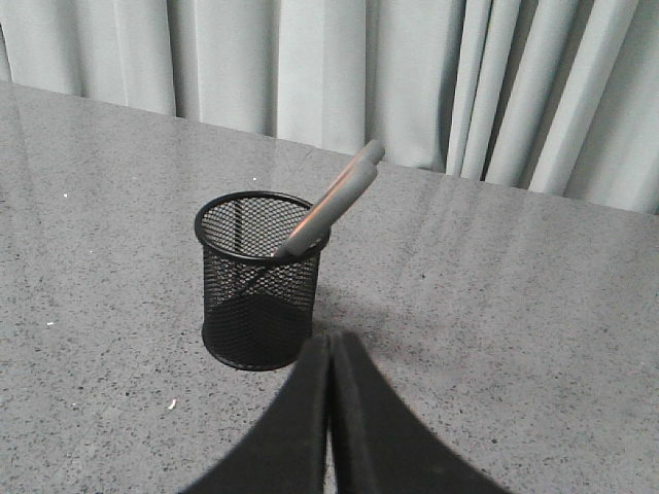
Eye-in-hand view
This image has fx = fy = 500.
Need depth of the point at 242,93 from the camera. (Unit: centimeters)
Approximately 71.2 cm
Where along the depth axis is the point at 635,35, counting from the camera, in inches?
Approximately 23.7 in
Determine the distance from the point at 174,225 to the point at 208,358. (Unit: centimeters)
Approximately 18.3 cm
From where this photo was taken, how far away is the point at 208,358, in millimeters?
Approximately 356 mm
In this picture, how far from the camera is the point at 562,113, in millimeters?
Approximately 649 mm
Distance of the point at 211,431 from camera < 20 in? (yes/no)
Yes
